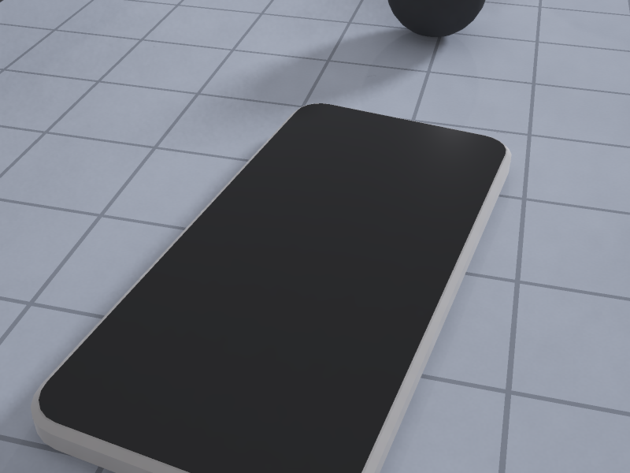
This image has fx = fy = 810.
measured depth of the phone @ <286, 307>: 200 mm.
estimated 3D distance, the point at <107, 409> to the phone @ <286, 307>: 50 mm.
the point at <124, 229> or the point at <107, 409> in front: The point at <107, 409>.
the point at <127, 301> depth estimate: 202 mm.
the point at <544, 449> z-depth: 176 mm.
